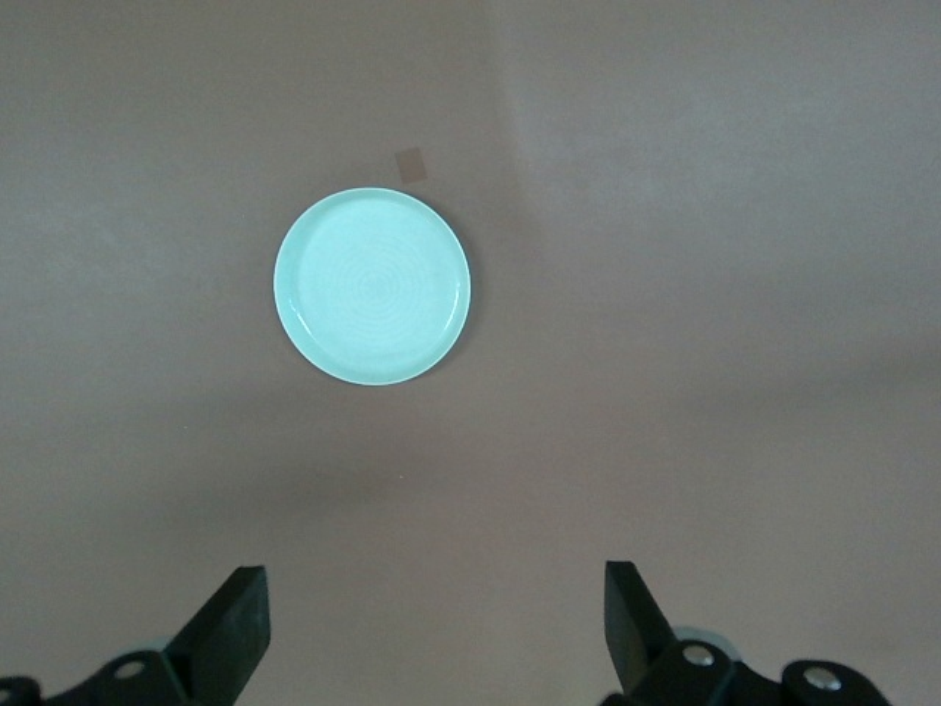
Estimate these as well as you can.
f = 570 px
the plate width estimate = 186 millimetres
measured depth of the plate = 545 millimetres
